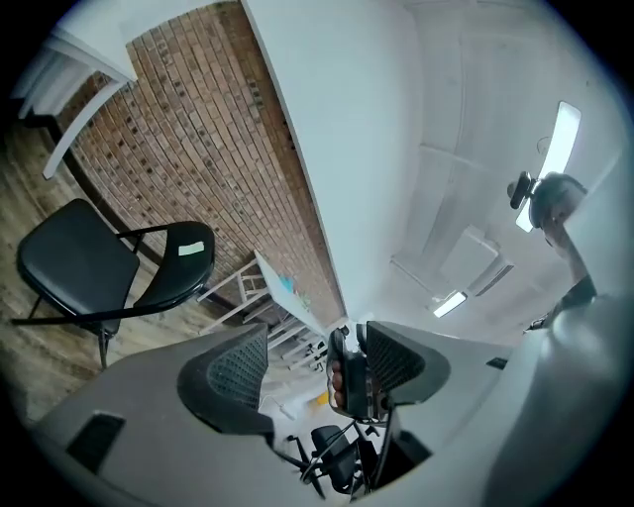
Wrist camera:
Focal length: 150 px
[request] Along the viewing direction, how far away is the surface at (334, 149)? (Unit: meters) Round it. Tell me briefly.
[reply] About 1.01 meters.
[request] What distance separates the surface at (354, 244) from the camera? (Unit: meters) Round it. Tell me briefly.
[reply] Maybe 1.89 meters.
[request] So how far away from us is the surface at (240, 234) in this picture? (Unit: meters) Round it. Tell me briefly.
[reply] Estimated at 1.17 meters.
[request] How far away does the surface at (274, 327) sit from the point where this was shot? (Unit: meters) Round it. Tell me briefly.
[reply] About 2.27 meters.
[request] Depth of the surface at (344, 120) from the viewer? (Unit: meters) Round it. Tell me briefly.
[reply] Estimated at 0.90 meters.
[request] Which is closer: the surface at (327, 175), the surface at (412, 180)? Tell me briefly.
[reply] The nearer one is the surface at (327, 175).
